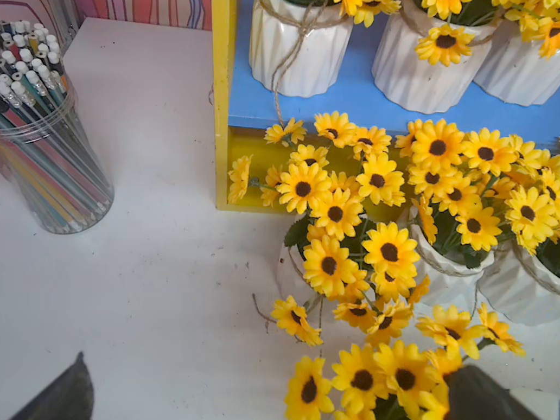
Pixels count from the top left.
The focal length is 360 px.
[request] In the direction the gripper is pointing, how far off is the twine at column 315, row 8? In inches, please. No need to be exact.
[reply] I'd say 9 inches.
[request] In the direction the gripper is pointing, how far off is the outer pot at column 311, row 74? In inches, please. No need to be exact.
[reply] I'd say 10 inches.
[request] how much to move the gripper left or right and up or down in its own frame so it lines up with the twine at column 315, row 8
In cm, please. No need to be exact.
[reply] You'd move 4 centimetres to the right and 7 centimetres up.
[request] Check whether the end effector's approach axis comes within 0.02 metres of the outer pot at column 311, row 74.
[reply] No.
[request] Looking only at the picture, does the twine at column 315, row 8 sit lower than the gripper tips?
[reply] No.
